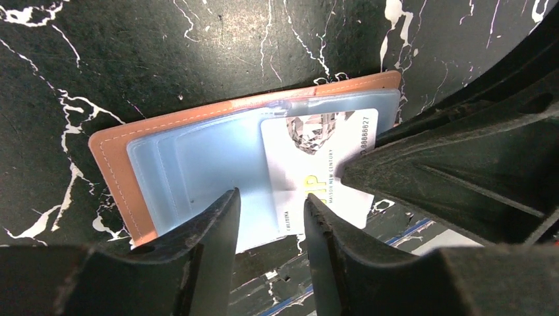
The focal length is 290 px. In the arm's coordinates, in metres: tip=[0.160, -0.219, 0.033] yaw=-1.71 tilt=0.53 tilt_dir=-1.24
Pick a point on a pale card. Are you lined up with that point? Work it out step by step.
Pale card: pixel (310, 158)
Going straight down, the gripper lands at: (267, 191)
Gap right in the image ≈ 0.019 m
Gap up in the image ≈ 0.022 m
Image right, in the arm's axes = (cos(yaw), sin(yaw)) = (cos(-1.71), sin(-1.71)) = (-0.139, -0.990)
Image up, in the arm's axes = (-sin(yaw), cos(yaw)) = (0.990, -0.139)
Move = gap right × image right + gap up × image up = 0.019 × (-0.139, -0.990) + 0.022 × (0.990, -0.139) = (0.019, -0.022) m
New position = tip + move = (0.160, -0.219) + (0.019, -0.022) = (0.179, -0.241) m
Distance to move = √(0.019² + (-0.022)²) = 0.029 m
Lined up (within 0.02 m)? 0.029 ≥ 0.02, so no
